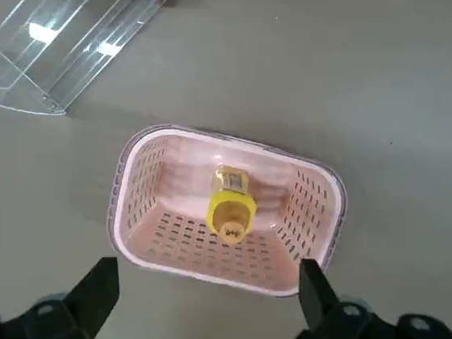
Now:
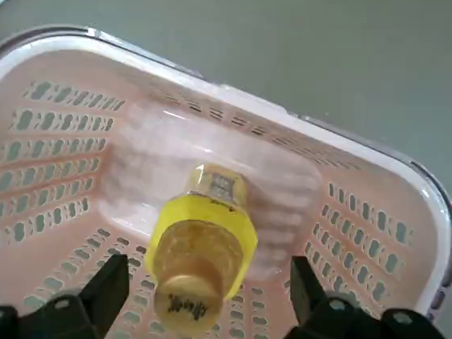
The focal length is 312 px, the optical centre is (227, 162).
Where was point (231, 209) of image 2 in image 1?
[242, 194]
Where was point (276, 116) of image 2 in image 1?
[257, 151]
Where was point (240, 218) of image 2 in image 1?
[247, 197]
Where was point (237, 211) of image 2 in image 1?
[245, 194]
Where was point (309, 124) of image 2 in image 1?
[274, 153]
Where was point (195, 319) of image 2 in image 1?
[236, 237]
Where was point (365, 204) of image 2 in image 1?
[312, 181]
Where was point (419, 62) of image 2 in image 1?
[344, 88]
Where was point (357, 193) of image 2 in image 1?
[309, 176]
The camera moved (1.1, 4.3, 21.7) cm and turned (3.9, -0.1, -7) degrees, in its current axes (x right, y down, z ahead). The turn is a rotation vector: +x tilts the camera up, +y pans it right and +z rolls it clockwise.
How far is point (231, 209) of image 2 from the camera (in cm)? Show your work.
Match in image 1: (242, 194)
Lens distortion: small
Corrected for the turn = (242, 194) rotated by (-3.9, 0.1, 7) degrees = (237, 217)
Disparity in y = 217 - 209 = 8 px, too small to triangulate
Estimated depth ≈ 18.7 cm
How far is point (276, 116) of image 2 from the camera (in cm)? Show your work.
Match in image 1: (257, 151)
Lens distortion: small
Corrected for the turn = (257, 151) rotated by (-3.9, 0.1, 7) degrees = (257, 176)
Disparity in y = 176 - 116 = 60 px
Pixels from centre = 176 - 162 = 14 px
Depth = (focal length · move down - pixels from centre · move ahead) / disparity = (312 · 4.3 - 14 · 21.7) / 60 = (1341.6 - 303.8) / 60 = 1037.8 / 60 = 17.3 cm
